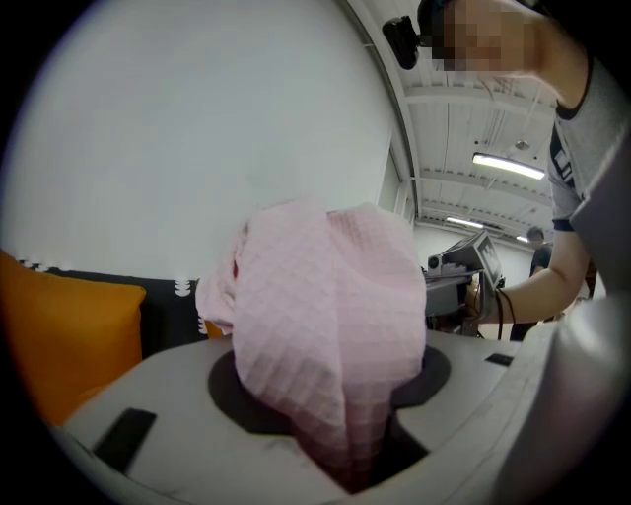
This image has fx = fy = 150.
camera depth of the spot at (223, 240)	0.47 metres.
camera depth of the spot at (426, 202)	3.66 metres.
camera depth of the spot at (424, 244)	4.33 metres.
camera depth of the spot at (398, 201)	2.75 metres.
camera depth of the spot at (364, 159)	1.13 metres.
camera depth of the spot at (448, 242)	3.96 metres.
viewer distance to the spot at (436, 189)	2.95 metres.
